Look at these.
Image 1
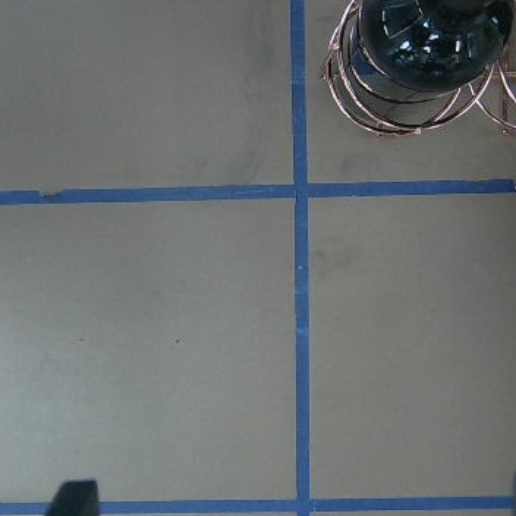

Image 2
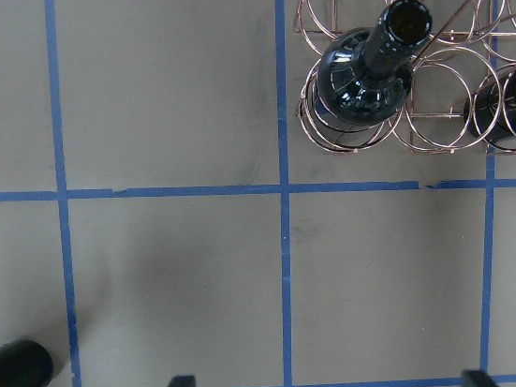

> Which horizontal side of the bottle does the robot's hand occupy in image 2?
Left
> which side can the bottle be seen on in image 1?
Right
